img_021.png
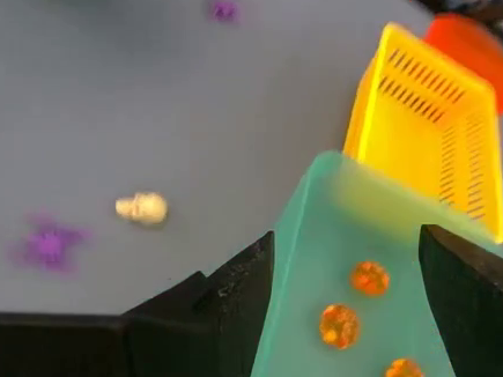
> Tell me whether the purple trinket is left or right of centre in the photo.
left
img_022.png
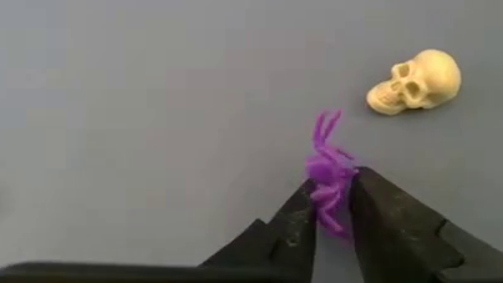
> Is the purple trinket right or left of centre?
right
